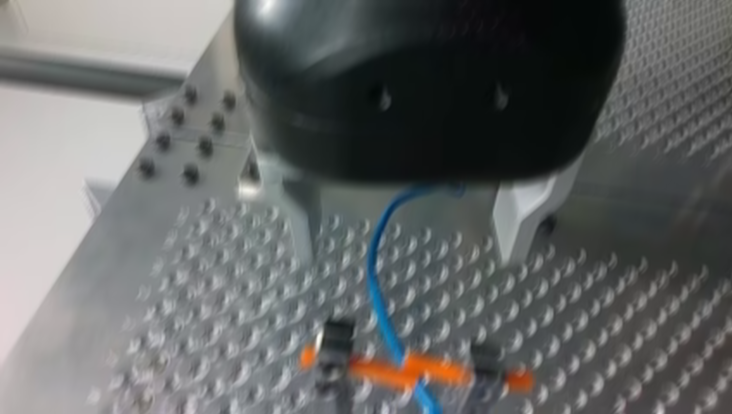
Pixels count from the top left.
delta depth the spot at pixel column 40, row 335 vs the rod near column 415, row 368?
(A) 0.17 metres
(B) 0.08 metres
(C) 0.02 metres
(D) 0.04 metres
(A) 0.17 metres
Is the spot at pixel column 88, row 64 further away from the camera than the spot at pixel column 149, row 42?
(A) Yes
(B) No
(B) No
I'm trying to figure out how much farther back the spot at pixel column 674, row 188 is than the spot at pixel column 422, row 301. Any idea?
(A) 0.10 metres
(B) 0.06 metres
(A) 0.10 metres
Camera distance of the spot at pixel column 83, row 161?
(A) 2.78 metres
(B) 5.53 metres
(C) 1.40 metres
(C) 1.40 metres
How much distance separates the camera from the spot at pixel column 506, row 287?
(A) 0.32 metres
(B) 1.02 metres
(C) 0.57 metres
(A) 0.32 metres
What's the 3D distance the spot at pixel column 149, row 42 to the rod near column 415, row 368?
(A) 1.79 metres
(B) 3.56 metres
(A) 1.79 metres
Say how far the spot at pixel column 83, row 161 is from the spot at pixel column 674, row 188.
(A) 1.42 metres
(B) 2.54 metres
(A) 1.42 metres
